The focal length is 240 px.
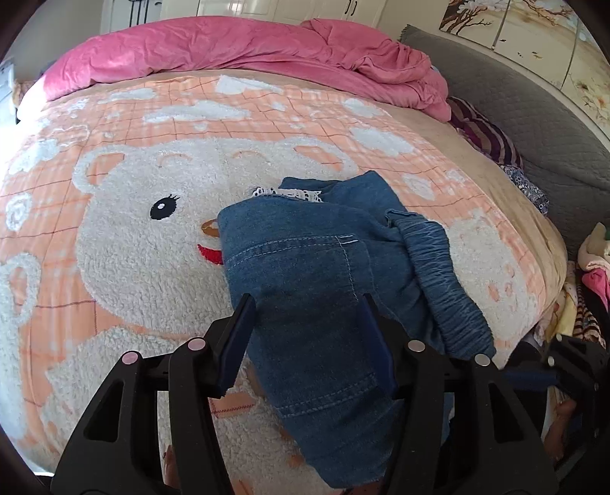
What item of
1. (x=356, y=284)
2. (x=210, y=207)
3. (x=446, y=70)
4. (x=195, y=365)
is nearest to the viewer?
(x=195, y=365)

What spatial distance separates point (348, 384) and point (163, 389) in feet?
0.28

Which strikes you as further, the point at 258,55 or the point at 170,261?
the point at 258,55

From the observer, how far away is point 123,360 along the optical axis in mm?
59

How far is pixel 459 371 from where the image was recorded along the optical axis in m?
0.06

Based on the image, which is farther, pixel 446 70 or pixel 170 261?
pixel 446 70

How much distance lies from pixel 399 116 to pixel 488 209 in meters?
0.42

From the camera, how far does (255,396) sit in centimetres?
11.9

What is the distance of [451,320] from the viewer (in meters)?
0.12

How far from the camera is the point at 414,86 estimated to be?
0.72 metres

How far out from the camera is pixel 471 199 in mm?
369

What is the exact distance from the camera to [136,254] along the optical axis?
0.498 ft

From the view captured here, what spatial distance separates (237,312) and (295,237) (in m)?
0.06

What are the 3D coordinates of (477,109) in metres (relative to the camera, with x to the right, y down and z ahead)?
(1.006, -0.798, 0.923)

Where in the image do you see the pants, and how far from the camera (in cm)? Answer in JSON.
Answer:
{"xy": [316, 289], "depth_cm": 12.9}

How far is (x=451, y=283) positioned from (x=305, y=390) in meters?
0.11

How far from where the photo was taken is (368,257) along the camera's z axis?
14.3 cm

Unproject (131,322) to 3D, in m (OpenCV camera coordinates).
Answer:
(-0.115, 0.050, 0.121)
